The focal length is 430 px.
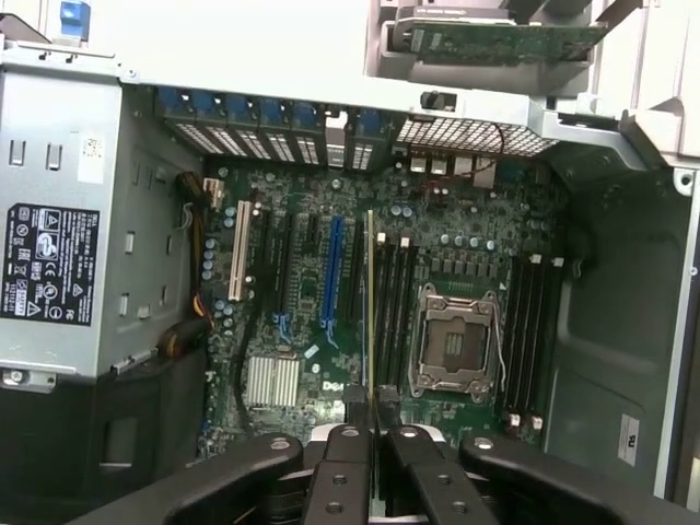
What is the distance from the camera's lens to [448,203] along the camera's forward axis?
38.8 centimetres

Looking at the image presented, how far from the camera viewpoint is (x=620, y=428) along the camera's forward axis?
11.63 inches

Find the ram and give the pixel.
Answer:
(371,306)

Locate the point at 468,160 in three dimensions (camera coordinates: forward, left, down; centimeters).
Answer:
(35.8, -10.0, -9.0)

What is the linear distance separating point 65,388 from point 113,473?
0.059m

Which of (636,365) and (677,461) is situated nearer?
(677,461)

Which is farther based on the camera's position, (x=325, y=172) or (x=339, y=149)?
(x=325, y=172)

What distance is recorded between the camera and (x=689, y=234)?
242mm

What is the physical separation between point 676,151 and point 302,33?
31.4cm

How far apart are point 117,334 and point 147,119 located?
0.134 metres

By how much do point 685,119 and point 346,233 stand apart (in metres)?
0.247

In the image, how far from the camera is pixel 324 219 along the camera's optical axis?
1.264 ft

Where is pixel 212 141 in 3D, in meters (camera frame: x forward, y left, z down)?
(0.327, 0.104, -0.096)

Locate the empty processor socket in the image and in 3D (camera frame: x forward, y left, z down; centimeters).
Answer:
(454, 340), at (38.8, -9.5, 6.6)

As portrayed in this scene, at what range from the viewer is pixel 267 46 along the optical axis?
0.394 metres

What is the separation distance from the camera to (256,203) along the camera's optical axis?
1.221ft

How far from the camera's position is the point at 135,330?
0.933 feet

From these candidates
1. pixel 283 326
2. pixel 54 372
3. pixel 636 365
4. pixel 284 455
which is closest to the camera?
pixel 284 455

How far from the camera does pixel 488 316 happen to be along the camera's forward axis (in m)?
0.385
